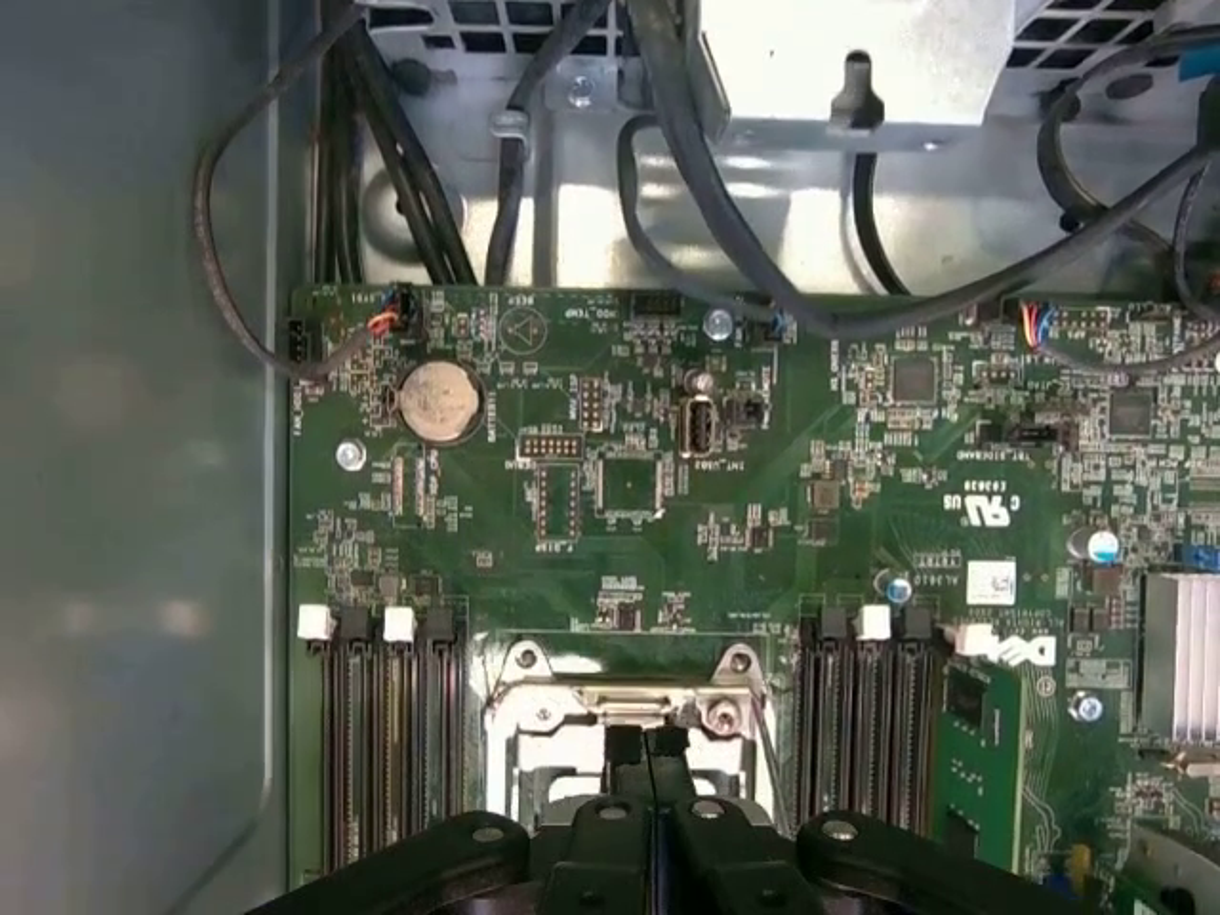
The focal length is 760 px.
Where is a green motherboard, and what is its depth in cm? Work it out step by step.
Pixel: (654, 494)
Opposite edges: (290, 581), (1142, 602)
Size in the image = sqrt((1142 - 290)**2 + (602 - 581)**2) = 852 px
Physical size ~ 22.5 cm
Depth = focal length * physical size / size in the image = 760 * 22.5 / 852 = 20.1 cm
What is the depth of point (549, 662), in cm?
19.7
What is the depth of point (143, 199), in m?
0.137
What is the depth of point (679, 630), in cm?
19.8
